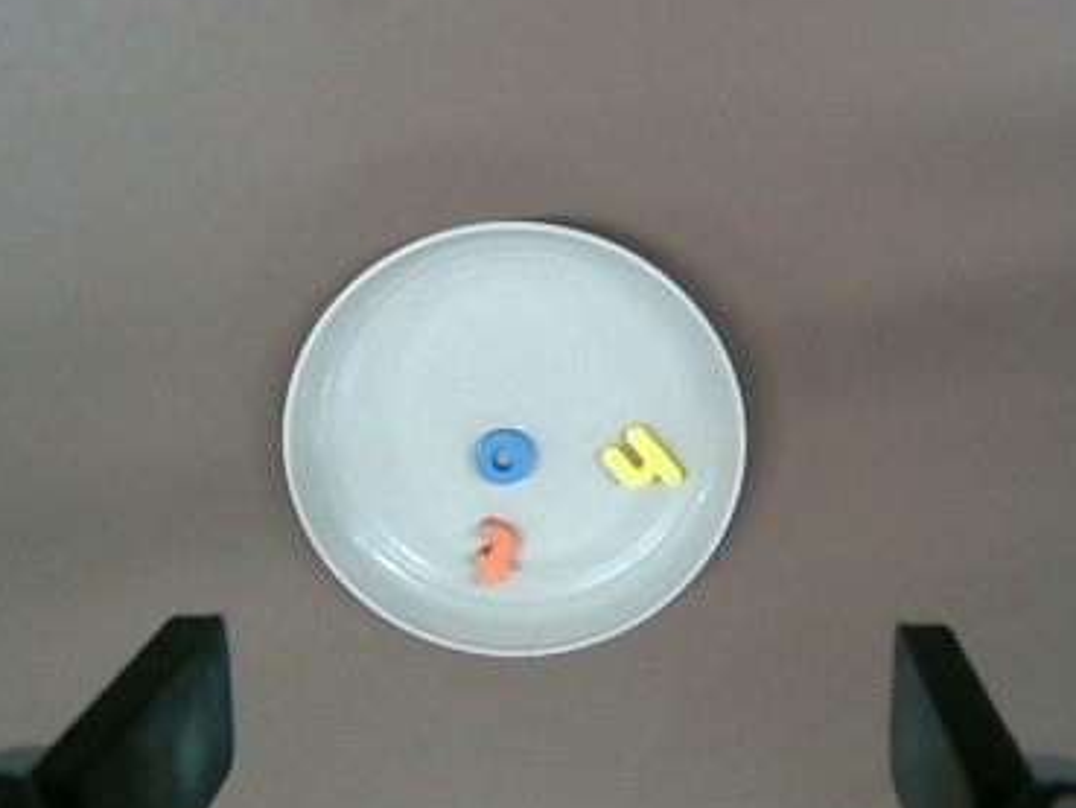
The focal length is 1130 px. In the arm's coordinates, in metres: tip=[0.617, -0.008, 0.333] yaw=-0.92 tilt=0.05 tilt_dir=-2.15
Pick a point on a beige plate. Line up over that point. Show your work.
Beige plate: pixel (395, 366)
Spot straight below the gripper: (598, 255)
Offset right in the image ≈ -0.090 m
Offset up in the image ≈ -0.051 m
Image right, in the arm's axes = (cos(yaw), sin(yaw)) = (cos(-0.92), sin(-0.92)) = (0.606, -0.796)
Image up, in the arm's axes = (-sin(yaw), cos(yaw)) = (0.796, 0.606)
Move = offset right × image right + offset up × image up = -0.090 × (0.606, -0.796) + (-0.051) × (0.796, 0.606) = (-0.095, 0.041) m
New position = tip + move = (0.617, -0.008) + (-0.095, 0.041) = (0.522, 0.033) m
Length of the move = √((-0.095)² + 0.041²) = 0.103 m
Lined up to begin with (within 0.02 m)? 0.103 ≥ 0.02, so no
